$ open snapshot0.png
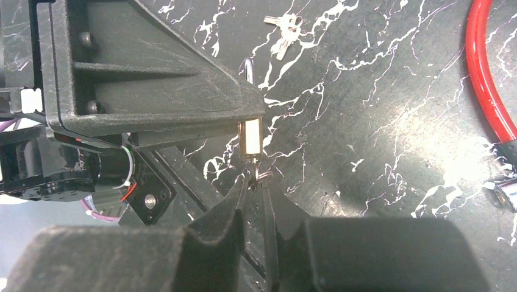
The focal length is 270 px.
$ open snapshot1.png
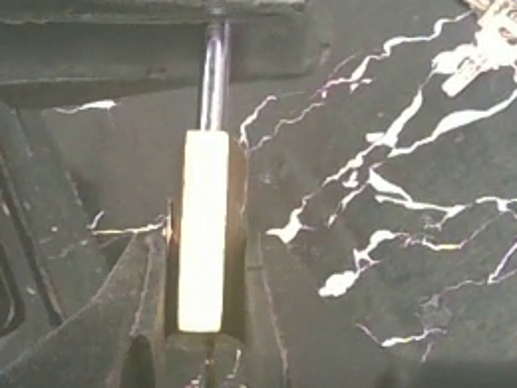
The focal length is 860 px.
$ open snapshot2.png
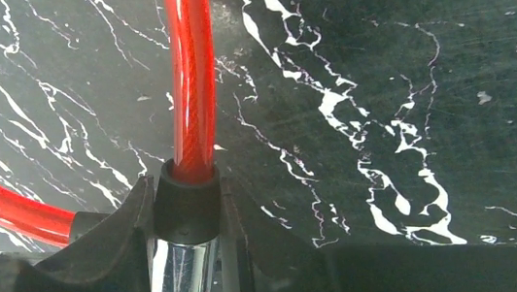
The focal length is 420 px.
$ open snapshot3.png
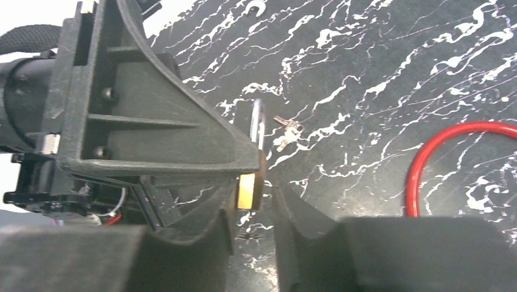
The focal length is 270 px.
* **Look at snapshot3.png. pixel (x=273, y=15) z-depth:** 47 cm
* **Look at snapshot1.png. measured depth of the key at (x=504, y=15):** 38 cm
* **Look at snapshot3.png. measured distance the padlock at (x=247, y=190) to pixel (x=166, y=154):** 4 cm
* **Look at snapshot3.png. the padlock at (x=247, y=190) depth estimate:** 13 cm
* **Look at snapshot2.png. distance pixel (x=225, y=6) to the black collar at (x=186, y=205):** 9 cm
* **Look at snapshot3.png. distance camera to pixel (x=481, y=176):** 32 cm
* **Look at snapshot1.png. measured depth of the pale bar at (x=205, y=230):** 13 cm
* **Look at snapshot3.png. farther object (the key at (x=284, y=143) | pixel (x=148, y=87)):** the key at (x=284, y=143)
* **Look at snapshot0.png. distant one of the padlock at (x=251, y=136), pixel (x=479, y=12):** pixel (x=479, y=12)
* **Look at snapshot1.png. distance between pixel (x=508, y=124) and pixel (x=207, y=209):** 26 cm
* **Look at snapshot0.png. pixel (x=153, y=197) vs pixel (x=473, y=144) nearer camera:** pixel (x=473, y=144)
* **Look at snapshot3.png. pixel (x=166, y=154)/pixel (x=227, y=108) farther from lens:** pixel (x=227, y=108)
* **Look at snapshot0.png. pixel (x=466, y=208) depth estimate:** 23 cm
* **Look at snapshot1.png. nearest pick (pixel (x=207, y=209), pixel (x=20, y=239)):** pixel (x=207, y=209)
